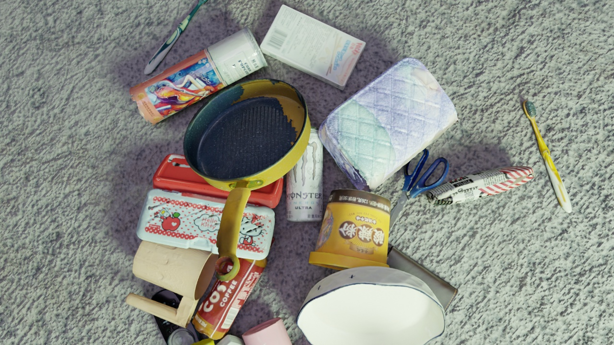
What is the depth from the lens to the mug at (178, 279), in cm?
67.5
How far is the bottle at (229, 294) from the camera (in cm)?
68.4
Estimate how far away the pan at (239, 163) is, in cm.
60.8
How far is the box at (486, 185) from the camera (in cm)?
67.9
